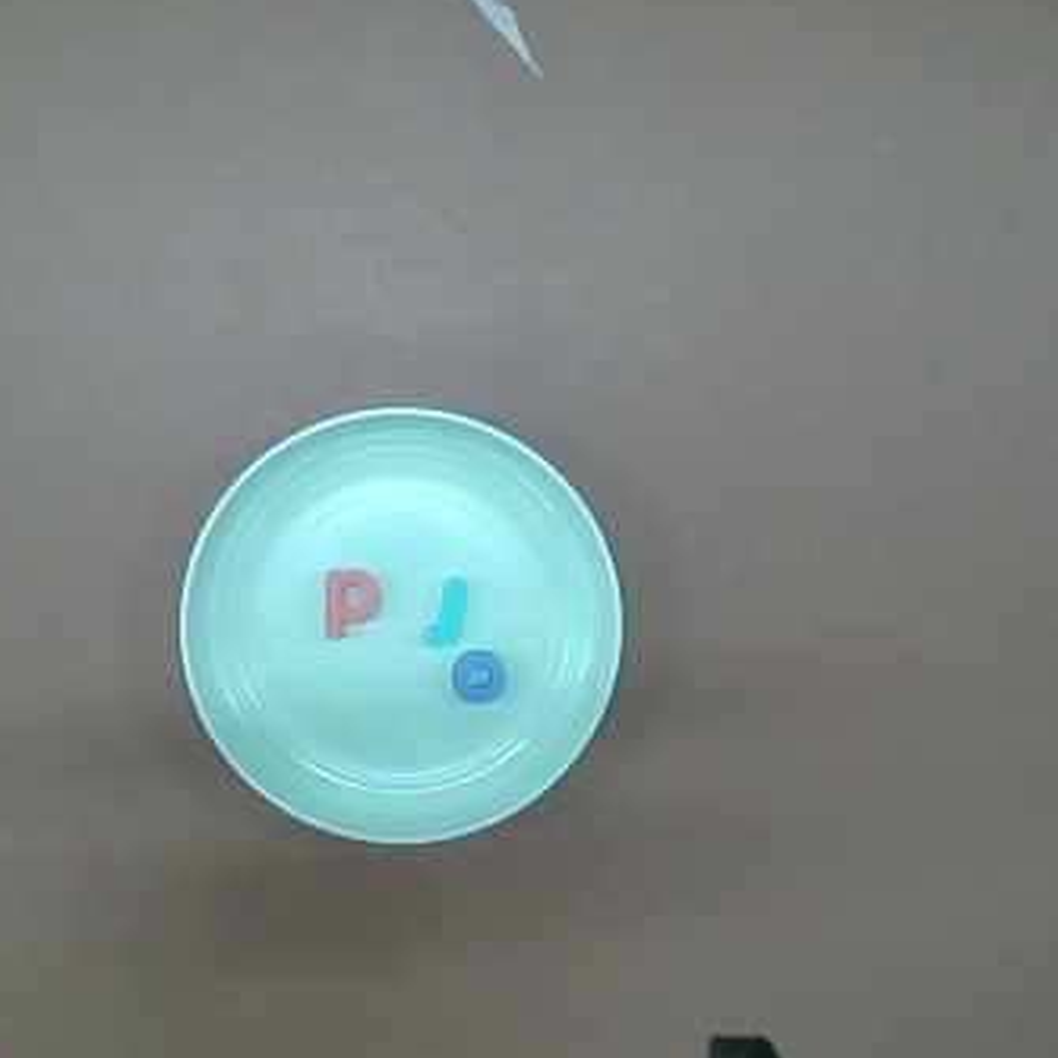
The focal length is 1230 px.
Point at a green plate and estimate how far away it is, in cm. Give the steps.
Location: (399, 611)
Endpoints: (181, 625), (620, 625)
Apparent size = 620 − 181 = 439 px
Real size ≈ 19.7 cm
Depth = focal length × real size ÷ apparent size = 1230 × 19.7 ÷ 439 = 55.2 cm
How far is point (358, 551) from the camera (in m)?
0.56
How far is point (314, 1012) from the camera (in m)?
0.59
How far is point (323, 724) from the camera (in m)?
0.57
